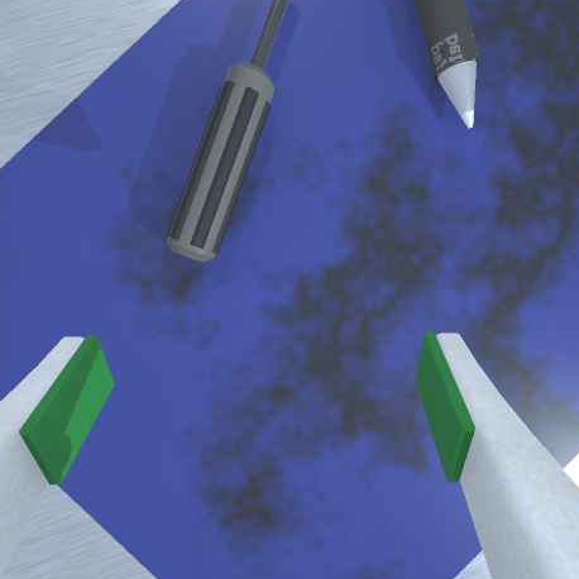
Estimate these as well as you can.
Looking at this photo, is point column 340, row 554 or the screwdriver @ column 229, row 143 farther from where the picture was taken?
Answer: Point column 340, row 554
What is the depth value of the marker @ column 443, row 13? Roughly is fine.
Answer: 154 mm
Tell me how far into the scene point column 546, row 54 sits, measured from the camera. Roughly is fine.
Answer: 172 mm
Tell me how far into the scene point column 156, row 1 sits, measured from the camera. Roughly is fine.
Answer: 168 mm
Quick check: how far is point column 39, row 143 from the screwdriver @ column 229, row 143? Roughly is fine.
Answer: 83 mm
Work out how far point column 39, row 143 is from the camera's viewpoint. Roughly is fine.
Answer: 170 mm
